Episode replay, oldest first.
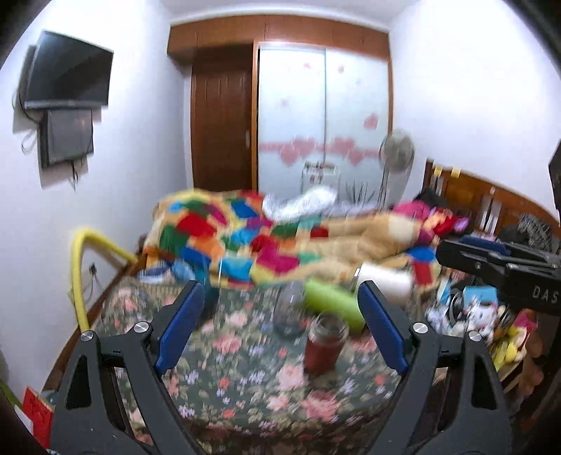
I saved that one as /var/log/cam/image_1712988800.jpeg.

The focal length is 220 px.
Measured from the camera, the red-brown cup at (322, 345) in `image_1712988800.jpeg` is 27.1 centimeters away.
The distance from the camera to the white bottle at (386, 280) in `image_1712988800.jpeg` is 42.7 centimeters.
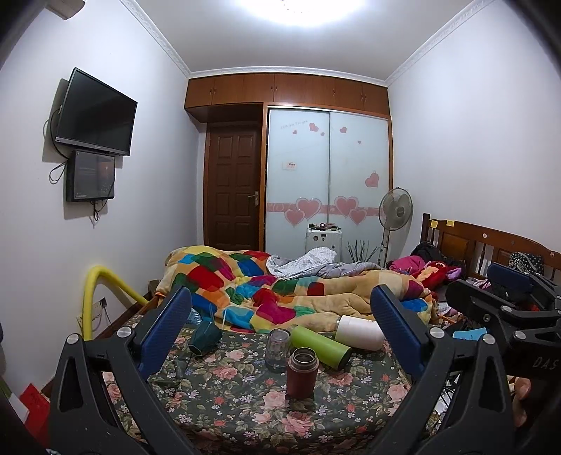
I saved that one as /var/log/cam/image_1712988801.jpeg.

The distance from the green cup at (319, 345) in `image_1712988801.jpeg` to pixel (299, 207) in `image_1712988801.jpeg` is 202.4 centimeters.
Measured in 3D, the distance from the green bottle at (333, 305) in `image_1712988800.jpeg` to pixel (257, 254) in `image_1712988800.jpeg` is 47.3 centimeters.
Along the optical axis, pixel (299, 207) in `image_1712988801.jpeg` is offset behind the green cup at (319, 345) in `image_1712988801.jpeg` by 195.8 centimeters.
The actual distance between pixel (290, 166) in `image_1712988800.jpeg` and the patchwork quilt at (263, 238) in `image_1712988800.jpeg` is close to 154.7 centimeters.
